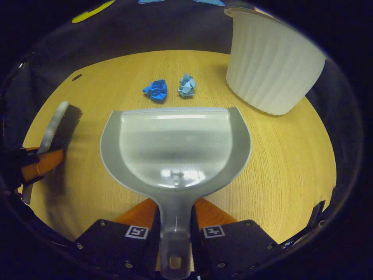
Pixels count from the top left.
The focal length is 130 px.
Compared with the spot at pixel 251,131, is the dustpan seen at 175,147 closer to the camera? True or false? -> true
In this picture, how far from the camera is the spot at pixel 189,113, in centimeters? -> 18.0cm
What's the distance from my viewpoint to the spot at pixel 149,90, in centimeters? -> 21.0cm
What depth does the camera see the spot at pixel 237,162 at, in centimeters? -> 14.3cm
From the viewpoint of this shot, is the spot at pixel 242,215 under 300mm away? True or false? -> true
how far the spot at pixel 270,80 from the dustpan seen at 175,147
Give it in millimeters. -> 202mm
